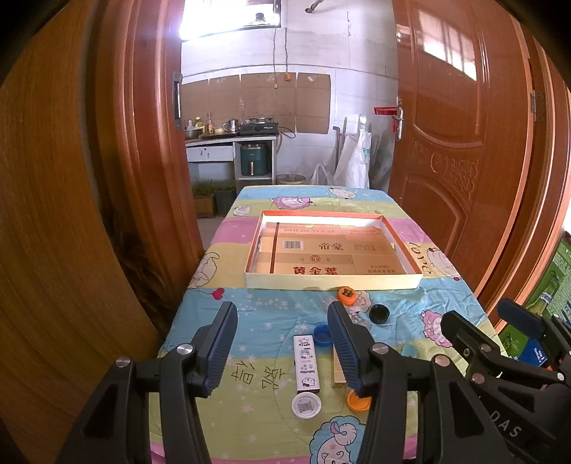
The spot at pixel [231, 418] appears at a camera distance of 7 inches.
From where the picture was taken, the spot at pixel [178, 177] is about 12 inches away.
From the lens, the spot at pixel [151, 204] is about 10 inches away.
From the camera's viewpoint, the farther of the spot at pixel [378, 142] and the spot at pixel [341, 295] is the spot at pixel [378, 142].
